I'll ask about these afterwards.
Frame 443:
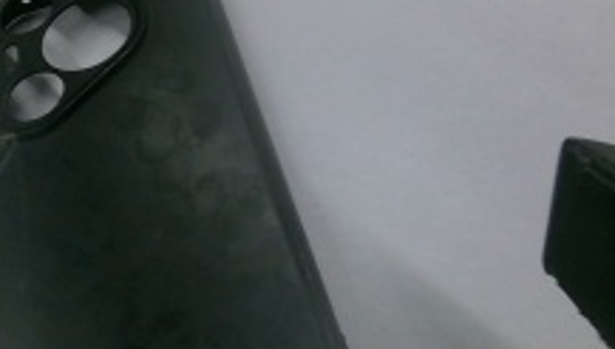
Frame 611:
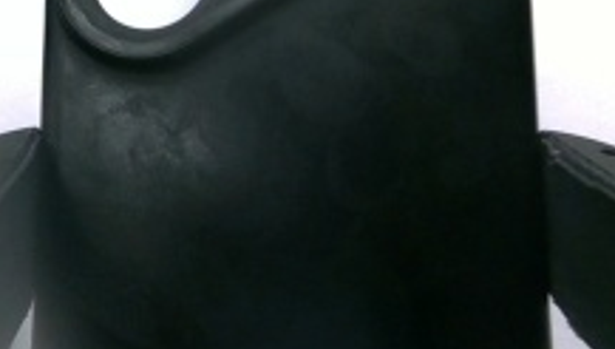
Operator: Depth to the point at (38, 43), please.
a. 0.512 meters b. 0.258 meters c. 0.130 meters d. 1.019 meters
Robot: b.
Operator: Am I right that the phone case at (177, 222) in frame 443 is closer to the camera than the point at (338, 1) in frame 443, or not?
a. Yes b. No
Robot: a.
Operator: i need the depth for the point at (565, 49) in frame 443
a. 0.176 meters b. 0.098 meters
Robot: a.
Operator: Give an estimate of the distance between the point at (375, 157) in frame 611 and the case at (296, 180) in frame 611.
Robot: 0.011 meters
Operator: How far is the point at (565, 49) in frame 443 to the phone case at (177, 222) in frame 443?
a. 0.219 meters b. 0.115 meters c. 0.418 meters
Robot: b.
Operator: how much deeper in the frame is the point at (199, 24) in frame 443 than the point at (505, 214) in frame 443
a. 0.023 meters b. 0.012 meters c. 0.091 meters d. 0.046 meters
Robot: a.
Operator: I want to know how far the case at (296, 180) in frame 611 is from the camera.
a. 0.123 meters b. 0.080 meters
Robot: b.
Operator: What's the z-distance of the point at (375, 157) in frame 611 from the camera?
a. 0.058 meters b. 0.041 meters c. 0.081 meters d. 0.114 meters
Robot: c.
